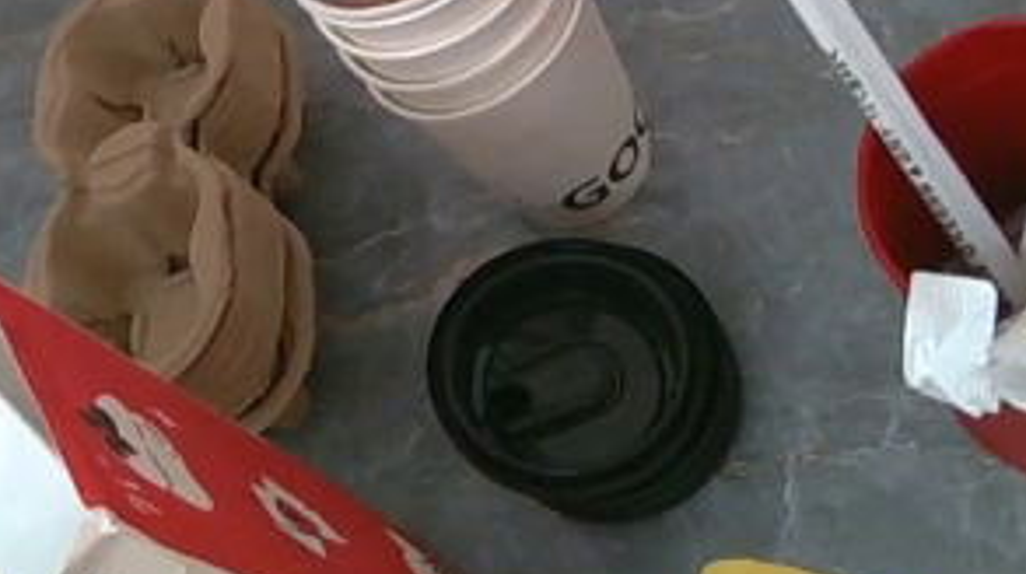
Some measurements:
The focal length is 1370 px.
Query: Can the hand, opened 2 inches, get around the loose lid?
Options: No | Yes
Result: No
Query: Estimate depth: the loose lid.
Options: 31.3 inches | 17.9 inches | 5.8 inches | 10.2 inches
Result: 17.9 inches
